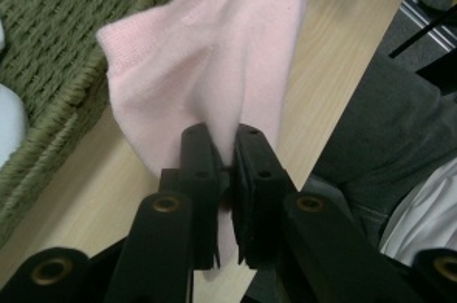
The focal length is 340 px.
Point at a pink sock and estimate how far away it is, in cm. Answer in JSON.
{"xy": [216, 61], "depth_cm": 10.1}
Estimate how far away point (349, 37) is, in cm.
33.2
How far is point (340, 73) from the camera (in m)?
0.32
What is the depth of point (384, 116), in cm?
41.1
